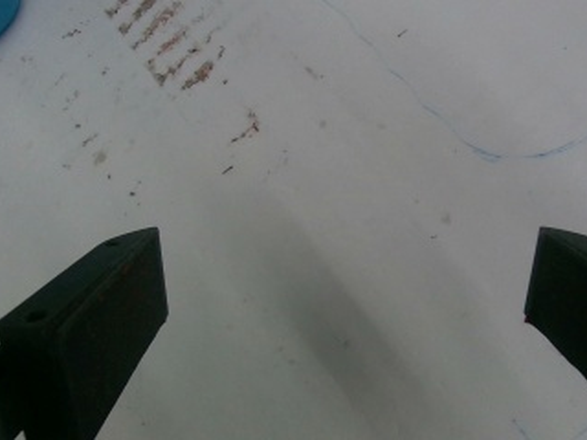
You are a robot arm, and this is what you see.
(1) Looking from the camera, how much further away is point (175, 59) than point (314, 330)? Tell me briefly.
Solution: About 30mm further away.
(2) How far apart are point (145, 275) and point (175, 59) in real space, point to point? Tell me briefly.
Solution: Around 119mm, point to point.
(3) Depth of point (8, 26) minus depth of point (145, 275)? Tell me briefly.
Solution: It's 104mm deeper.
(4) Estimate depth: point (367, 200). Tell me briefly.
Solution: That's 148mm.
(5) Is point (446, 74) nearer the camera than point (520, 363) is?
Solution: no
